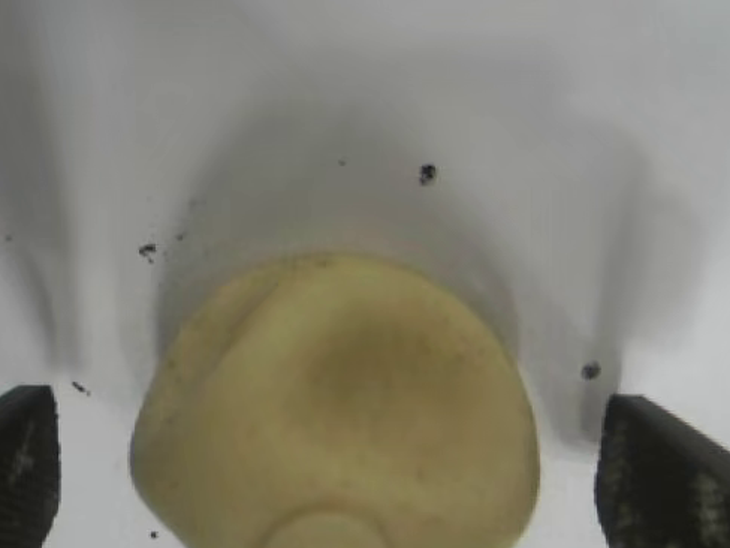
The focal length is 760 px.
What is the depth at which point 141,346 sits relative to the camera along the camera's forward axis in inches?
5.05

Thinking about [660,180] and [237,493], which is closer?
[237,493]

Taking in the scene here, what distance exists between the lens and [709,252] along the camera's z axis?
122 millimetres

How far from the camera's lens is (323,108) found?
11.6 centimetres

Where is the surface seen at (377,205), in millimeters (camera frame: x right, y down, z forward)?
(2, -11, 120)

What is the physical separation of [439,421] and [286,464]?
21 mm

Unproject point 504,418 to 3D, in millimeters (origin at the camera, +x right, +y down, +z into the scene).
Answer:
(19, 20, 107)

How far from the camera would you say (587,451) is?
133 mm

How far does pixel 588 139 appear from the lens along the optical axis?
0.12 metres

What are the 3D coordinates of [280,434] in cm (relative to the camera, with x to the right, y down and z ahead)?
(-1.0, 1.9, 9.3)

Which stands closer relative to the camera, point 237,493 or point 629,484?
point 237,493

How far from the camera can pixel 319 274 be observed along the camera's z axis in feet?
0.35

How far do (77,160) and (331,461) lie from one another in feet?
0.21

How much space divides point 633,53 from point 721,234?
3.1 centimetres

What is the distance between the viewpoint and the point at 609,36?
0.369ft

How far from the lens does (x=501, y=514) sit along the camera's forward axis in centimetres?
10.3

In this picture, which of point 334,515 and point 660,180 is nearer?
point 334,515

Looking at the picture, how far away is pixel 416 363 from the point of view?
0.10 metres

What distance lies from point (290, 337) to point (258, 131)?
3.6cm

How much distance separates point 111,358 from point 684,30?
103mm

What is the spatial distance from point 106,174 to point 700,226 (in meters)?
0.09
